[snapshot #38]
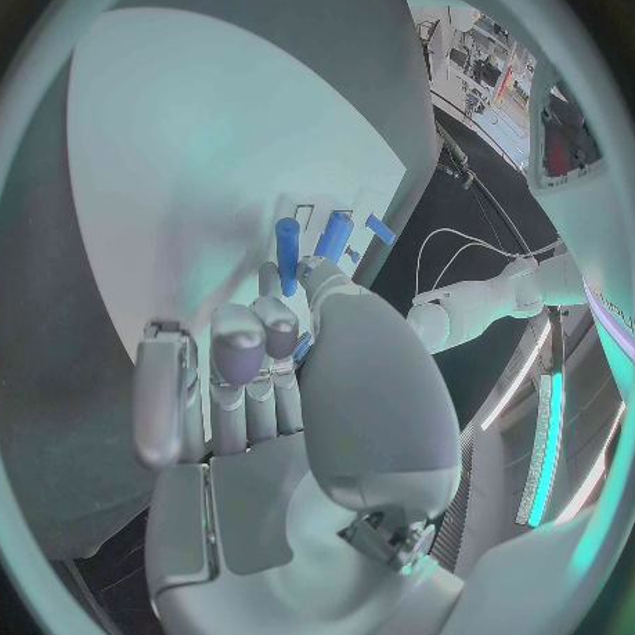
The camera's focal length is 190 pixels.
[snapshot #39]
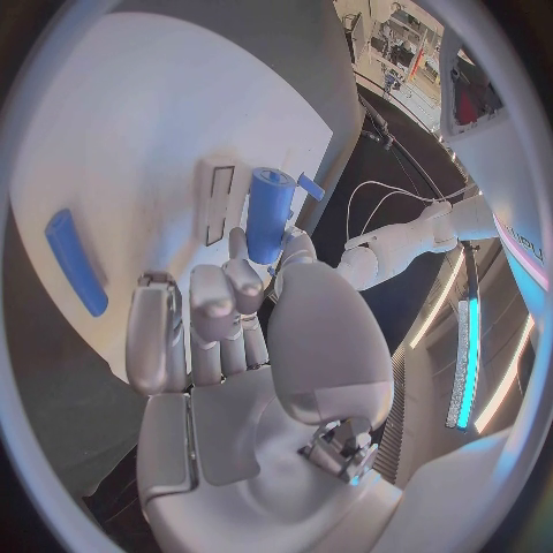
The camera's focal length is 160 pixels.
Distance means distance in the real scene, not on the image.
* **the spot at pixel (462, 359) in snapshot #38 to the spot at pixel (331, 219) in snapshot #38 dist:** 115cm.
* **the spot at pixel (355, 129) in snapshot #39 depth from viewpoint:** 38cm.
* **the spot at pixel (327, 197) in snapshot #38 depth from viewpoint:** 15cm.
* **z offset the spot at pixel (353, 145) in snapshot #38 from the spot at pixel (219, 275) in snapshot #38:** 3cm.
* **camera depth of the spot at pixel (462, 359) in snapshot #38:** 90cm.
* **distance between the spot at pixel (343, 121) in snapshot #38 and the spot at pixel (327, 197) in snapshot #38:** 5cm.
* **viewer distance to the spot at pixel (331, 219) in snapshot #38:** 15cm.
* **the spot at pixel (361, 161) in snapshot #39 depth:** 55cm.
